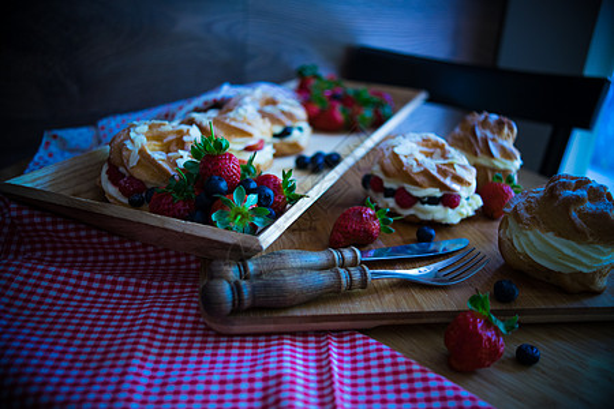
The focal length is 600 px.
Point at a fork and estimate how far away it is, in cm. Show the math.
Location: (326, 284)
Opposite edges: (201, 297), (487, 262)
Span in the image = sqrt((487 - 201)**2 + (297 - 262)**2) = 288 px
True span ~ 17.8 cm
Distance from the camera = focal length * true span / span in the image = 600 * 17.8 / 288 = 37.1 cm
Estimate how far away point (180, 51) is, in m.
0.693
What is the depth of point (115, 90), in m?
0.636
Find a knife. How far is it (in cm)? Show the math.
Location: (325, 258)
Opposite edges: (208, 271), (467, 244)
Span in the image = sqrt((467 - 208)**2 + (271 - 244)**2) = 260 px
True span ~ 16.8 cm
Distance from the camera = focal length * true span / span in the image = 600 * 16.8 / 260 = 38.8 cm
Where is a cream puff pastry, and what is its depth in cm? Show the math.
Location: (423, 179)
Opposite edges: (375, 162), (480, 201)
Span in the image = sqrt((480 - 375)**2 + (201 - 162)**2) = 112 px
True span ~ 9.1 cm
Distance from the camera = focal length * true span / span in the image = 600 * 9.1 / 112 = 48.8 cm
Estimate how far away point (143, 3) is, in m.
0.630
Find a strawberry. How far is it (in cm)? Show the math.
Location: (476, 336)
Opposite edges: (457, 370), (487, 293)
Span in the image = sqrt((487 - 457)**2 + (370 - 293)**2) = 83 px
True span ~ 4.9 cm
Distance from the camera = focal length * true span / span in the image = 600 * 4.9 / 83 = 35.4 cm
